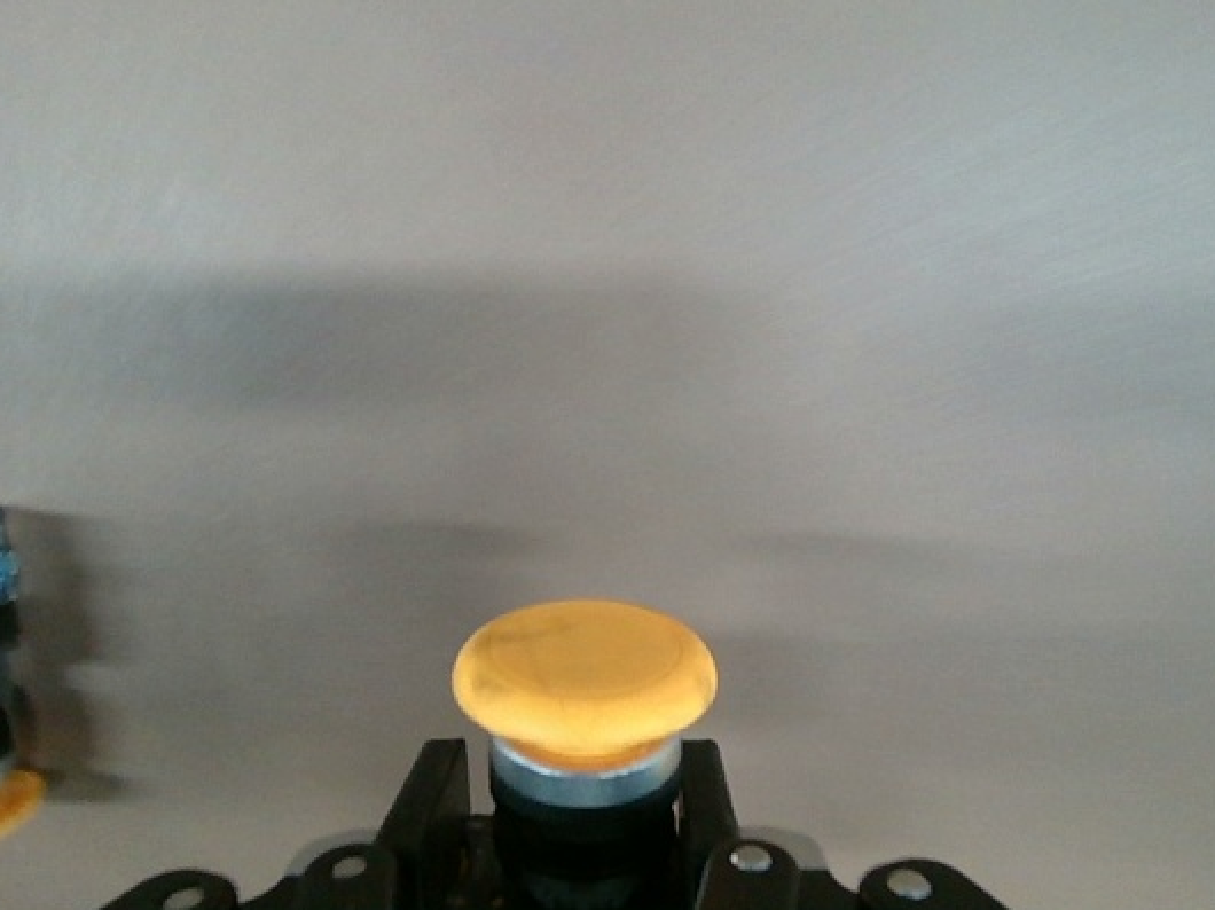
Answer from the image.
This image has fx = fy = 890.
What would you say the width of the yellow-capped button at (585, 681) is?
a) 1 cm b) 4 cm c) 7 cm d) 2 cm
b) 4 cm

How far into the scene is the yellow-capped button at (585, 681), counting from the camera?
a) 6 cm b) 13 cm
b) 13 cm

